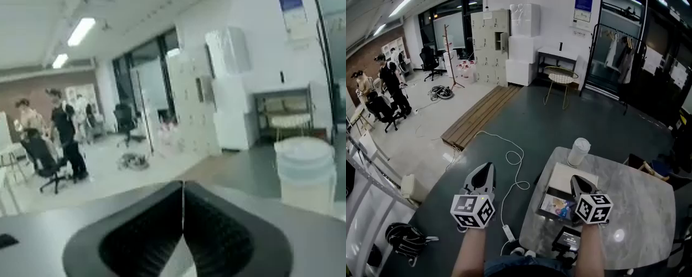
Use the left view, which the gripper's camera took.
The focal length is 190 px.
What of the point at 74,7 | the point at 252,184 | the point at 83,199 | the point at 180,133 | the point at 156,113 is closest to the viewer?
the point at 252,184

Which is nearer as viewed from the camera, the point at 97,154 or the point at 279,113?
the point at 279,113

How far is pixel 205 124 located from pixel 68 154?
2.394m

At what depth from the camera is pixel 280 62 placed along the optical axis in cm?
206.1

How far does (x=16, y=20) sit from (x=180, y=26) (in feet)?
9.190

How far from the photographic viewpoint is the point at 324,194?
9.63 inches

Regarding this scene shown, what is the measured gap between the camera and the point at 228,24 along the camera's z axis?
2.341m

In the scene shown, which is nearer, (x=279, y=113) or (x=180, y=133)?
(x=279, y=113)

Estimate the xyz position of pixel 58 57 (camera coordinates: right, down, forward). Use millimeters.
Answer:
(-2824, -1826, 3932)

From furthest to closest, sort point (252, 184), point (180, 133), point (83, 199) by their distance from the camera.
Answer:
point (180, 133) > point (83, 199) > point (252, 184)

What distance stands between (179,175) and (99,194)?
3.848 feet

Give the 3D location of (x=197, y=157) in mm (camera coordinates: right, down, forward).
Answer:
(396, 307, 3067)

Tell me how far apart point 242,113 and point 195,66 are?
99.0 cm

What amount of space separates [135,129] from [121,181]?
2388mm

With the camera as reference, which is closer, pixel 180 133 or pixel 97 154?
pixel 180 133

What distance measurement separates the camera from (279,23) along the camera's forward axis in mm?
1855

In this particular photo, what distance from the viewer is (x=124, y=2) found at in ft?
8.156

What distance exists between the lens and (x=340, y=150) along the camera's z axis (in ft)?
5.243

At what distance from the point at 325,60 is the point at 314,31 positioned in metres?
0.370

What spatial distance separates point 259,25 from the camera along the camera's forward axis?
2.042m

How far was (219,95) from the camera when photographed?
241.1 cm

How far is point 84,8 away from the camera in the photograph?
2.373 metres

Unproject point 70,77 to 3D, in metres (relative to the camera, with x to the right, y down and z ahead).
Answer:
(-3.238, -1.757, 5.275)
